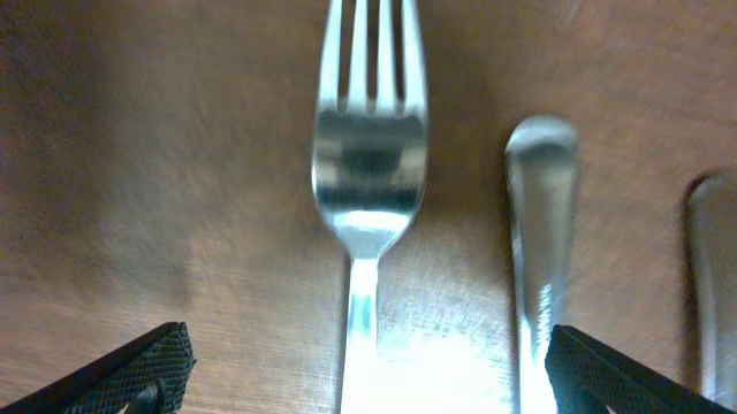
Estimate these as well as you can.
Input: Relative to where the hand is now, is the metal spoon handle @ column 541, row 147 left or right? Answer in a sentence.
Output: To bring the tool in line with the metal spoon handle @ column 541, row 147, nudge it right.
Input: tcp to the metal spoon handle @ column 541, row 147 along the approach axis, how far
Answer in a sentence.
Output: The forward offset of the metal spoon handle @ column 541, row 147 from the gripper's fingertips along the gripper's pointing direction is 3.0 cm.
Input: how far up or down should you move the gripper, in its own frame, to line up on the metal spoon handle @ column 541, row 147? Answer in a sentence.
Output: The up/down move of the end effector in its own frame that lines it up with the metal spoon handle @ column 541, row 147 is 4.3 cm up.
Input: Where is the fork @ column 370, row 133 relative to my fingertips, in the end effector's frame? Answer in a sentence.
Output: In the end effector's own frame, reaching the fork @ column 370, row 133 takes a move of 0.1 cm right, 4.7 cm up and 2.6 cm forward.
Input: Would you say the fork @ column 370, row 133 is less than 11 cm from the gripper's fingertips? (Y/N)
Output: Y
